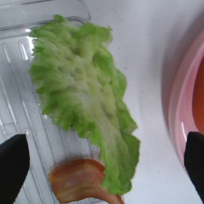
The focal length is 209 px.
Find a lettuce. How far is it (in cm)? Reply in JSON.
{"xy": [84, 110], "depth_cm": 16.3}
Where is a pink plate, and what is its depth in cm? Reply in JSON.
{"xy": [180, 123], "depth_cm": 18.9}
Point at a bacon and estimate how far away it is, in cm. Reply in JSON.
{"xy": [80, 185], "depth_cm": 20.0}
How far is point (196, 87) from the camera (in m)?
0.188
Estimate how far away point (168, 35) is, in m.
0.179
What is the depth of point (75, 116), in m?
0.172
